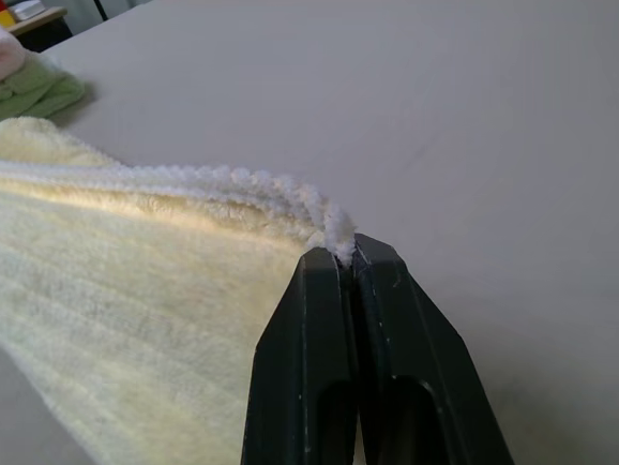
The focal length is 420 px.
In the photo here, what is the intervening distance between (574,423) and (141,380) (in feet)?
0.433

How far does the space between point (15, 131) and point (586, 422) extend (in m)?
0.350

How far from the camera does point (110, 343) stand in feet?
0.453

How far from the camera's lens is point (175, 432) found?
0.119 metres

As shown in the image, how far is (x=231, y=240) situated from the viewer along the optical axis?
11.3 cm

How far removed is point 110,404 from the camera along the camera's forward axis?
134 millimetres

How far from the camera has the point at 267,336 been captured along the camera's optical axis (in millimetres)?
69

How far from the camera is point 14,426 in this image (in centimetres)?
16.7

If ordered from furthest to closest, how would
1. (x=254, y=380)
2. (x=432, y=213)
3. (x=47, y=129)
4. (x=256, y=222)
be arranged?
(x=47, y=129)
(x=432, y=213)
(x=256, y=222)
(x=254, y=380)

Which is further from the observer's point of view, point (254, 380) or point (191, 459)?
point (191, 459)

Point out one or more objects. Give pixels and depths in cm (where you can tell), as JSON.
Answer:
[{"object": "green cloth", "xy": [24, 91], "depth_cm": 42.6}, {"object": "table", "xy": [479, 113]}]

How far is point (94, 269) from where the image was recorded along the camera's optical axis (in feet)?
0.488

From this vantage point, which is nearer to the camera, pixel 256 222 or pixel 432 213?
pixel 256 222

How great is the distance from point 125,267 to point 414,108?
0.726ft

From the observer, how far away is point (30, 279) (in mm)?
168

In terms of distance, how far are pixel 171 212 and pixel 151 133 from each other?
26.1cm

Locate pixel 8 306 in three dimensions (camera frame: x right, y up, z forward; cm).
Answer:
(-12.5, -3.1, 17.3)

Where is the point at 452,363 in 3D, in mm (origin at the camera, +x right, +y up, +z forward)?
(21, -19, 62)
